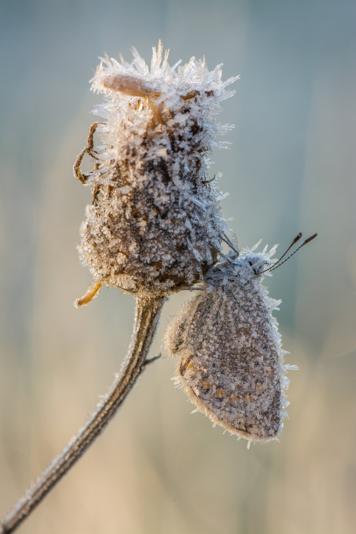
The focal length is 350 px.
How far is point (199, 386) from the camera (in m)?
0.029
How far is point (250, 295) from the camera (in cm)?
2.9
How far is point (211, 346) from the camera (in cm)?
2.8
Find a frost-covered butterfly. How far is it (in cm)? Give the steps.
Position in the image: (235, 346)
Endpoints: (230, 244), (240, 435)
Size in pixels = sqrt((240 - 230)**2 + (435 - 244)**2) = 191 px
Real size ~ 1.6 cm
Distance from the camera = focal length * real size / size in pixels = 350 * 1.6 / 191 = 2.9 cm
